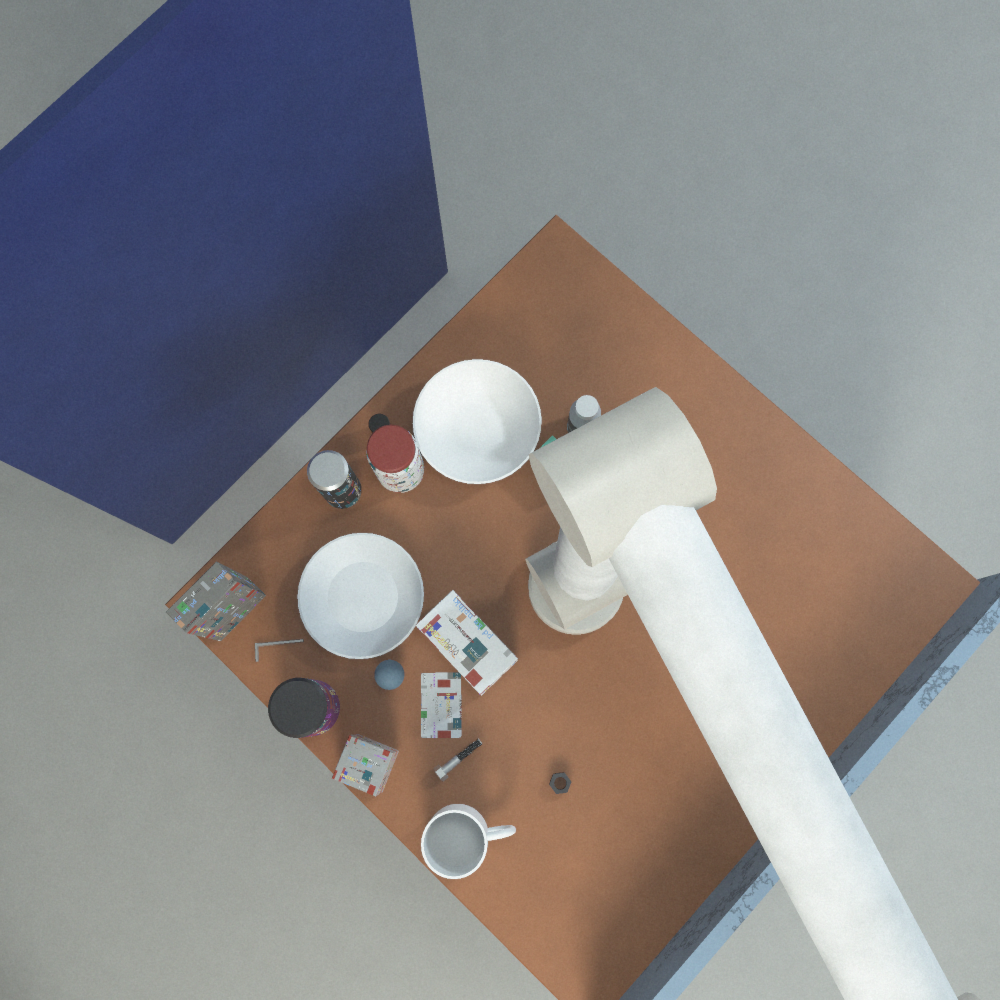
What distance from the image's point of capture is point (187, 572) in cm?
217.4

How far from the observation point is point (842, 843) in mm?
774

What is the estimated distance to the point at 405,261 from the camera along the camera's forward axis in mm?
2062

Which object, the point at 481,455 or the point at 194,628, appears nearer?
the point at 194,628

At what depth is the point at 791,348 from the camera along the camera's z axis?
225.3cm

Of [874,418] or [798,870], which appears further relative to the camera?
[874,418]

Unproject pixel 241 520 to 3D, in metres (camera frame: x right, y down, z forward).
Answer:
(-0.527, 0.042, 2.194)

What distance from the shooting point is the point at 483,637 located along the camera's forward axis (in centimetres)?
138.6

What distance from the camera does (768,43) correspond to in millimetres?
2389

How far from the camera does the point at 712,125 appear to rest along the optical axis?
2.352 metres

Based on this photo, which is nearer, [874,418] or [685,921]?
[685,921]

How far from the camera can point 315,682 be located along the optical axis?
1.351 metres

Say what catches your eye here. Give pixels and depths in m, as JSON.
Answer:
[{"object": "can", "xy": [334, 479], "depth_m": 1.366}, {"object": "jar", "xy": [395, 458], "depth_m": 1.373}]

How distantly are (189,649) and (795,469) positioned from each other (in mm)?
1263

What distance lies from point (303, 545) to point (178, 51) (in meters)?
0.644

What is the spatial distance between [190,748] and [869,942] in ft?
5.264

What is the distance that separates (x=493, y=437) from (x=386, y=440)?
0.620 feet

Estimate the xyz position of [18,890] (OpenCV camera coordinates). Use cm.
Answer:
(-92.2, 74.8, 205.9)
